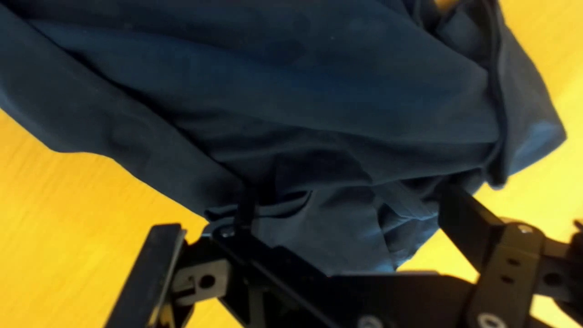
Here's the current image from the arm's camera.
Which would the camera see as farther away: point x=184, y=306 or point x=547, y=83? point x=547, y=83
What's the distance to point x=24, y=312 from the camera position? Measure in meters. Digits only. 0.29
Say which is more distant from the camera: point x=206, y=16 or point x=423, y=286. point x=206, y=16
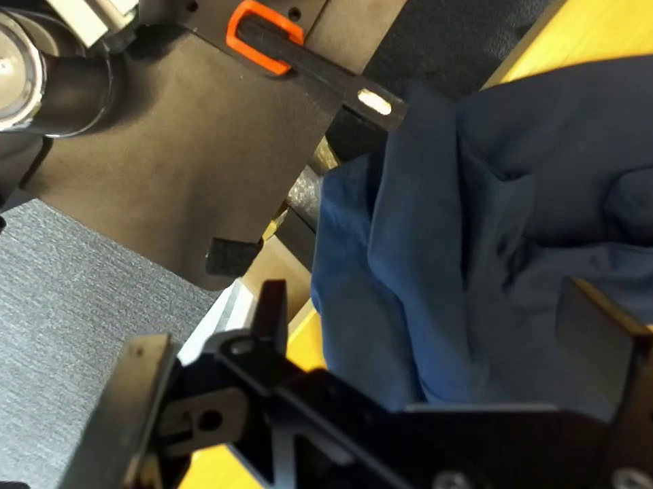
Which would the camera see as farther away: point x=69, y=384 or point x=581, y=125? point x=69, y=384
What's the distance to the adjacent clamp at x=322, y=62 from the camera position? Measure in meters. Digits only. 0.27
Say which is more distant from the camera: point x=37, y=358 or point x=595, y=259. point x=37, y=358
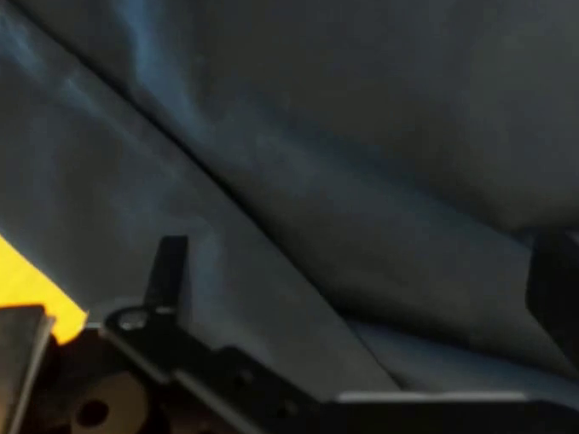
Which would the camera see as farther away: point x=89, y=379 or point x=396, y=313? point x=396, y=313
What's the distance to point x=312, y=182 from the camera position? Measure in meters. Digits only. 0.21
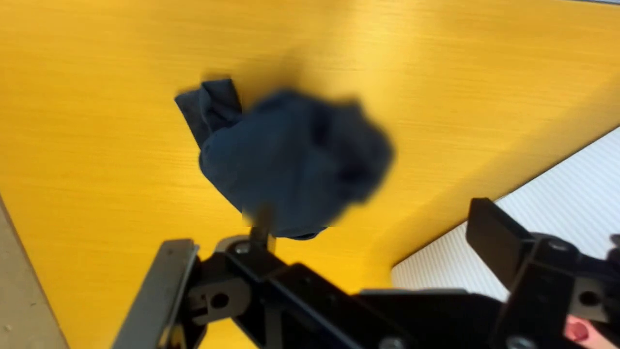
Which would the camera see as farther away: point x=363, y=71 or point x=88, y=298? point x=88, y=298
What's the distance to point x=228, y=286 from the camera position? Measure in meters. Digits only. 0.11
